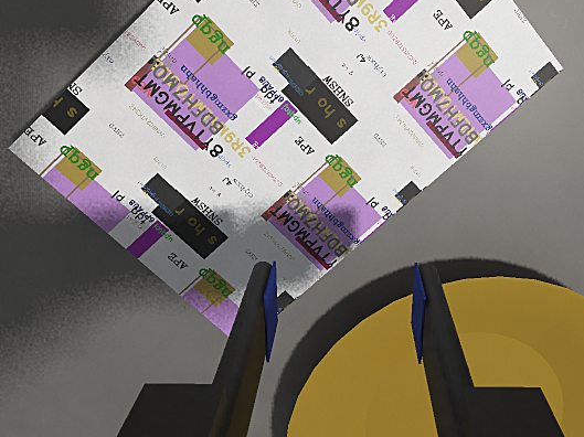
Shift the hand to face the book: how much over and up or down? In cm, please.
The move is 2.3 cm to the left and 5.5 cm up.

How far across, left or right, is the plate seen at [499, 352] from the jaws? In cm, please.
8.1 cm to the right, approximately.

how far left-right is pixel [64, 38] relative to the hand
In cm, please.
It's 11.9 cm to the left.

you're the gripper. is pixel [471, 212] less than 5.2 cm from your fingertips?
no

